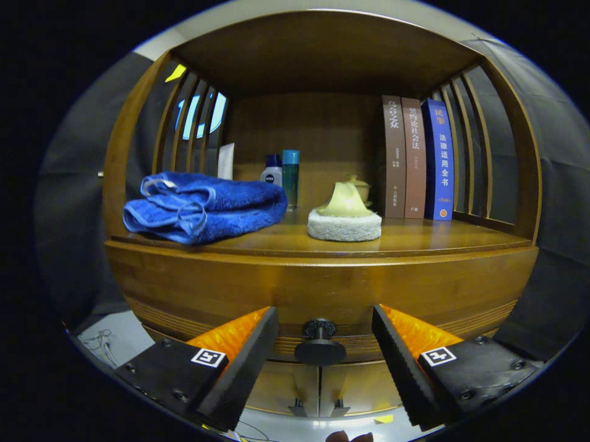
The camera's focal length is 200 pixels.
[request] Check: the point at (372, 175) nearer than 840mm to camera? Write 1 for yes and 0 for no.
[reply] 1
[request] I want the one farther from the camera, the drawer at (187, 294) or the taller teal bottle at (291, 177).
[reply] the taller teal bottle
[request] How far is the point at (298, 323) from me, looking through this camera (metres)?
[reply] approximately 0.136m
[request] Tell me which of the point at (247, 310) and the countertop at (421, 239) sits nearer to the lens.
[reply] the point at (247, 310)
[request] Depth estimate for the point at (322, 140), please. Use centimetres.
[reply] approximately 45.8cm
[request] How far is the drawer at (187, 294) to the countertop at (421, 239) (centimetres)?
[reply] approximately 22.4cm
